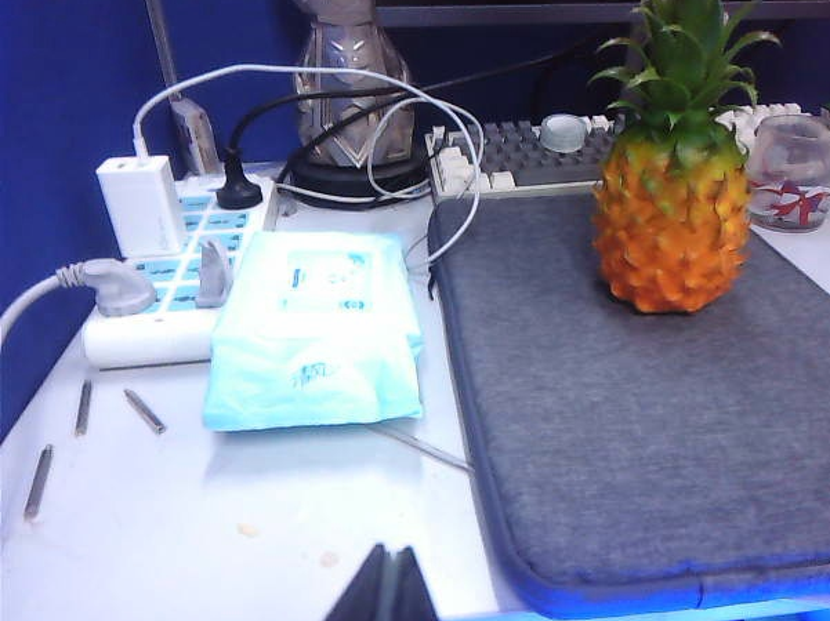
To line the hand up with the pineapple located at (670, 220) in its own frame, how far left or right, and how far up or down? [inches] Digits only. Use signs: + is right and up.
(5.5, -2.4)
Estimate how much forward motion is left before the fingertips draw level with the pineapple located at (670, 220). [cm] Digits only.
29.8
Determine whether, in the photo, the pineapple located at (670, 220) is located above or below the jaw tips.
above
